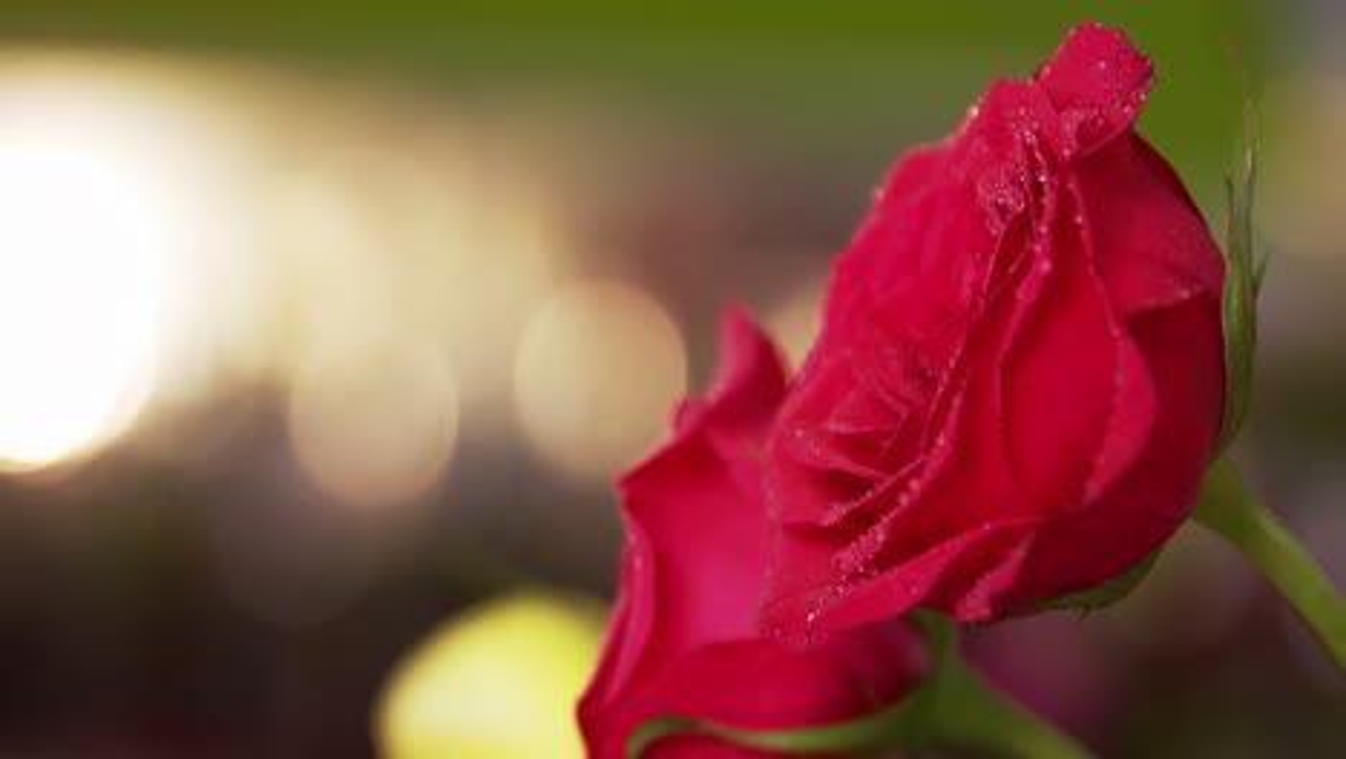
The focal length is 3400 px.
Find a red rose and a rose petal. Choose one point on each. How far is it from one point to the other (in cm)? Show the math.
Red rose: pixel (1002, 366), depth ≈ 32.4 cm
Rose petal: pixel (1151, 472), depth ≈ 32.2 cm
Difference across the image ≈ 1.7 cm
Depth difference = 32.4 - 32.2 = 0.2 cm
Distance = sqrt(difference across the image^2 + depth difference^2) = sqrt(1.7^2 + 0.2^2) = 1.7 cm
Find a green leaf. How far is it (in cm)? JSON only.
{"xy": [1241, 288], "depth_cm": 33.8}
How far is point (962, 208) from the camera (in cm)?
34.3
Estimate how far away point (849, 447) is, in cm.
34.2
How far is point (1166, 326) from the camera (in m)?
0.323
